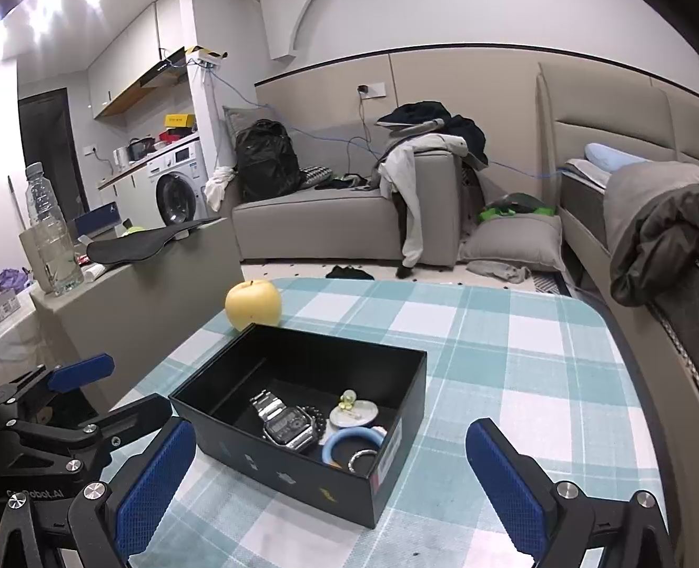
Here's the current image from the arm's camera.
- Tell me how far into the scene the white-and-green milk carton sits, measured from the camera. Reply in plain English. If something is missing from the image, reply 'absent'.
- absent
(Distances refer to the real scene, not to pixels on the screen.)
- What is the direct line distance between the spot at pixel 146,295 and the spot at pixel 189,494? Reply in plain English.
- Close to 32.2 cm.
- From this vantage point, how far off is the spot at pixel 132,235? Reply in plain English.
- Approximately 50.1 cm.
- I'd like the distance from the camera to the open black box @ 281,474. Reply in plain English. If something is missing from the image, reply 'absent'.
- 18.5 cm, roughly.
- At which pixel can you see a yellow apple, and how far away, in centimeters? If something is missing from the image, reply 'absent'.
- 253,306, 38.7 cm
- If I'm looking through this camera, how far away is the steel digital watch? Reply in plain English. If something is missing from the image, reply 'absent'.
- About 24.6 cm from the camera.
